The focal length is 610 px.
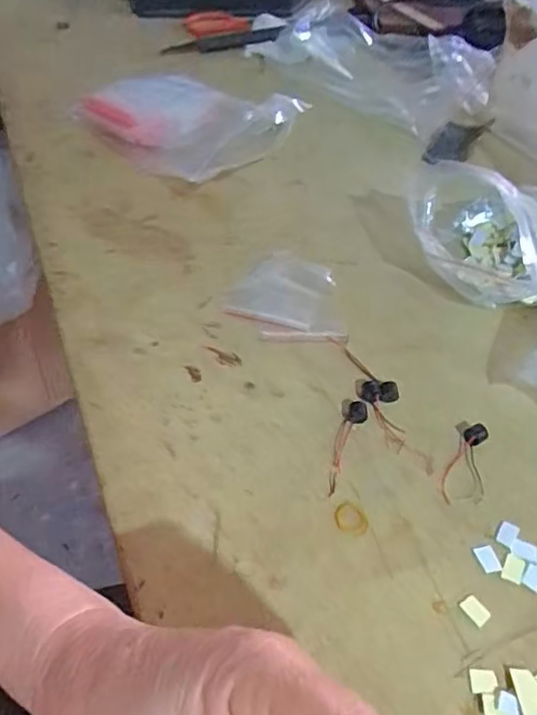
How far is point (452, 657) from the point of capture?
29.5 cm

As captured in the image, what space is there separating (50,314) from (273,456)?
2.615 ft

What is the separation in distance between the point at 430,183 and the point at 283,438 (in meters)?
0.24

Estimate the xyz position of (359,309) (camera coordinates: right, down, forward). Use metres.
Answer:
(0.067, -0.035, 0.445)

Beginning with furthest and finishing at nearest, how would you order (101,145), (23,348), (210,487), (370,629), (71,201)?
1. (23,348)
2. (101,145)
3. (71,201)
4. (210,487)
5. (370,629)

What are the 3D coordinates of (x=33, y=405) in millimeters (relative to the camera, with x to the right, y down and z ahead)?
(-449, 92, 1171)

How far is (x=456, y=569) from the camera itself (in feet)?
1.07

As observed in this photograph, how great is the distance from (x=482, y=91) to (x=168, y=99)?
0.40 meters

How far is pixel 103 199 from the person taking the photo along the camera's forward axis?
516mm

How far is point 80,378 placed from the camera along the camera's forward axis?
0.38 metres

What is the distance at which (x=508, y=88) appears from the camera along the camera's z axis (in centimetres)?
65.0

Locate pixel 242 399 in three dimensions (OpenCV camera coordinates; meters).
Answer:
(-0.017, 0.027, 0.392)

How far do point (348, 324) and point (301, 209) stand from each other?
5.77 inches

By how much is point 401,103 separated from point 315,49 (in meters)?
0.14

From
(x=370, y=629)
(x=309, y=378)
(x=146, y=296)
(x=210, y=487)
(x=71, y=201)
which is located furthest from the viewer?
(x=71, y=201)

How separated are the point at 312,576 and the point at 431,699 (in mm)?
78

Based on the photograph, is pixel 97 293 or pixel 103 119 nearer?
pixel 97 293

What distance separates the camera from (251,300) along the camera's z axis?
44.7 centimetres

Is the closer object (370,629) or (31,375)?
(370,629)

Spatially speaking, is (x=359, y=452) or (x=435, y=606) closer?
(x=435, y=606)

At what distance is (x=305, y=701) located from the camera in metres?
0.17

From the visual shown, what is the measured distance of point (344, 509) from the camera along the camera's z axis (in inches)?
13.38

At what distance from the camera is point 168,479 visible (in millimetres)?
342
